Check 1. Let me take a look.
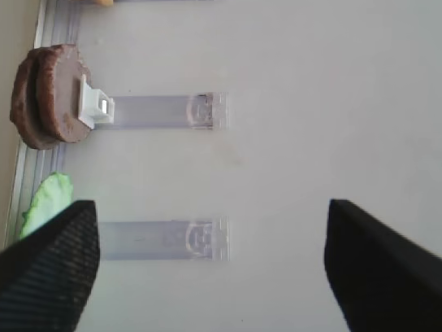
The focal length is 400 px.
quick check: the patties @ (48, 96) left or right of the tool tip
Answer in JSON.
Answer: {"value": "left"}
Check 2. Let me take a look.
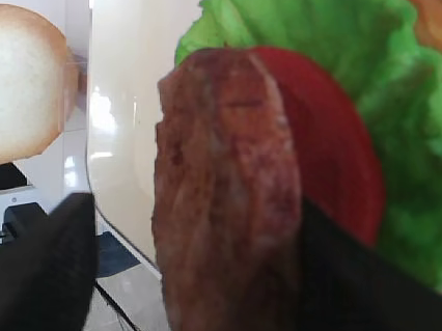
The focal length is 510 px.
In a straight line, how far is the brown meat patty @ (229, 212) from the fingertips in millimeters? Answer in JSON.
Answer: {"value_mm": 19}
